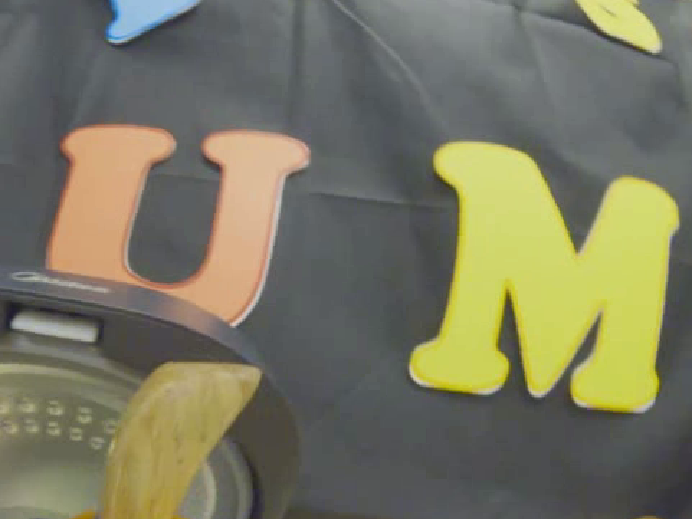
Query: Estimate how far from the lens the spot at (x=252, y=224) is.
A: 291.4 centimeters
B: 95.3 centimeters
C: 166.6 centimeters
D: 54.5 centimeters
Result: D
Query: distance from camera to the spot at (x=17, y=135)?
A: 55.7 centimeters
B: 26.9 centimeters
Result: A
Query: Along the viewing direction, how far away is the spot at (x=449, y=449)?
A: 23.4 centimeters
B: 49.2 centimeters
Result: B
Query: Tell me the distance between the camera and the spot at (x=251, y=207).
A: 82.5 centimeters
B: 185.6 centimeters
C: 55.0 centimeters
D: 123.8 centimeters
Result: C
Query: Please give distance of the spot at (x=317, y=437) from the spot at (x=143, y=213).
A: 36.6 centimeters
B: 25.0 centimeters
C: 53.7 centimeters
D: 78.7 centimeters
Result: A
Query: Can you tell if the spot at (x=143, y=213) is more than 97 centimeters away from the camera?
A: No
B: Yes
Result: A
